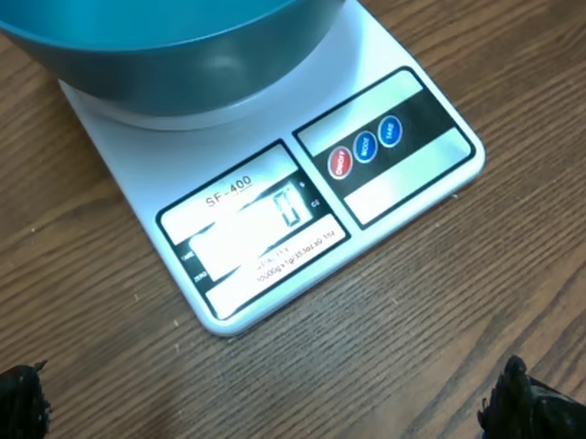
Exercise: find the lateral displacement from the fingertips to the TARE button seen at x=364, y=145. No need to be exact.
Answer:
4 cm to the right
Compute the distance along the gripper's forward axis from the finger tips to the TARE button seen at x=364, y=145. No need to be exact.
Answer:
14 cm
